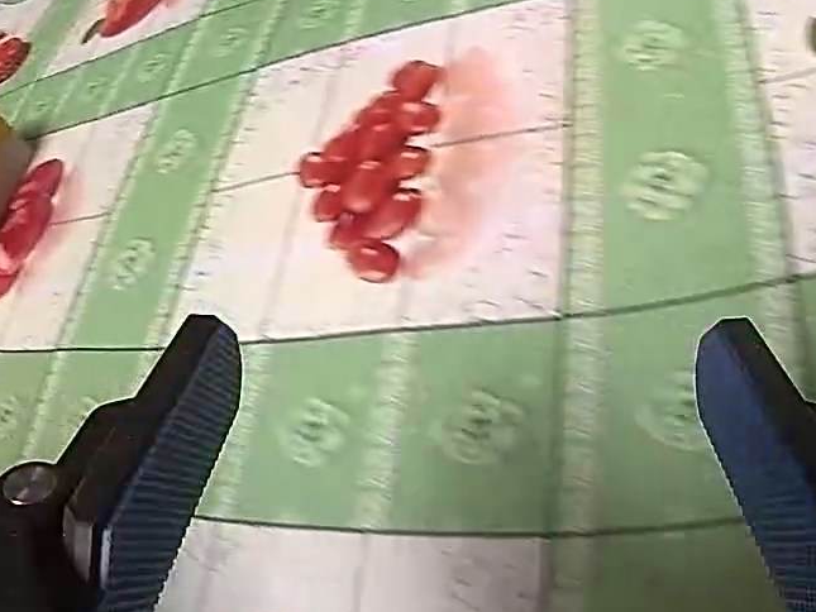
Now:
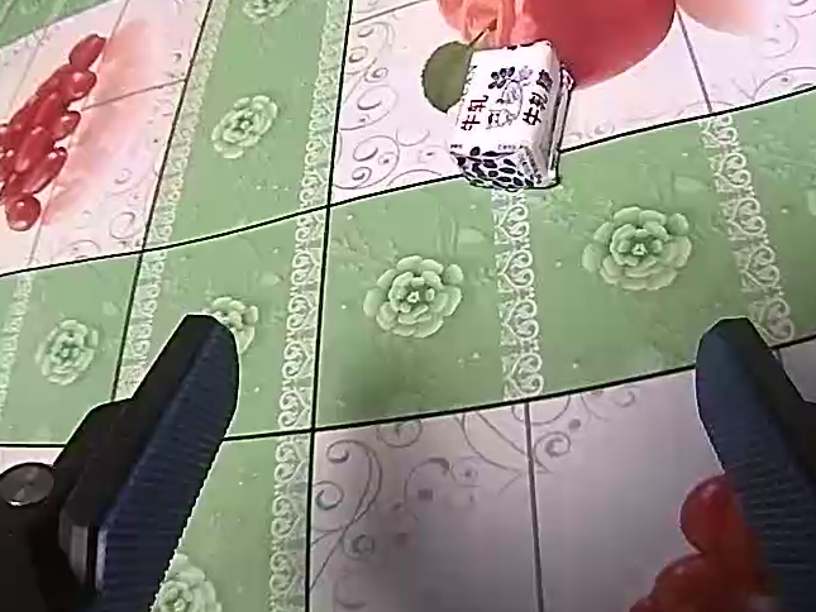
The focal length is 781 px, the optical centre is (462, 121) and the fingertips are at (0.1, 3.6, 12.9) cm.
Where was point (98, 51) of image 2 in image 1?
[432, 80]
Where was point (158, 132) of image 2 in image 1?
[550, 182]
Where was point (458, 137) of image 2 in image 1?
out of view
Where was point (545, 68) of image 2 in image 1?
out of view
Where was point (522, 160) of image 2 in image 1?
out of view
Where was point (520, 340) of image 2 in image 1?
out of view
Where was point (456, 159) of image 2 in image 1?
out of view
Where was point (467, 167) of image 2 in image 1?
out of view
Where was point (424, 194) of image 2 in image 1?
out of view
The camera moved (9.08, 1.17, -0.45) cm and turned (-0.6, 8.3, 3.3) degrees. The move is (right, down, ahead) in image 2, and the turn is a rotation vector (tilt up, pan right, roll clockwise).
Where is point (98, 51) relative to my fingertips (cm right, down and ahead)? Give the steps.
Match in image 1: (432, 80)
Lens distortion: too large to triangulate
Depth ≈ 28.4 cm
Right of the camera ≈ -14.4 cm
Down from the camera ≈ -2.8 cm
Offset = (right, down, depth) - fingertips = (-14.4, -2.8, 28.4) - (0.1, 3.6, 12.9) = (-14.5, -6.4, 15.5) cm
Between the fingers? no
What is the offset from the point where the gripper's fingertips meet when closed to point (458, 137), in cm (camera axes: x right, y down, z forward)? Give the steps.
Match in image 1: out of view, so can't triangulate
Depth ≈ 17.5 cm
Right of the camera = (x - centre x) · depth / focal length = (458 - 462) · 17.5 / 781 = -0.1 cm
Down from the camera = (y - centre y) · depth / focal length = (137 - 121) · 17.5 / 781 = 0.4 cm
Offset = (right, down, depth) - fingertips = (-0.1, 0.4, 17.5) - (0.1, 3.6, 12.9) = (-0.2, -3.2, 4.6) cm
Between the fingers? no
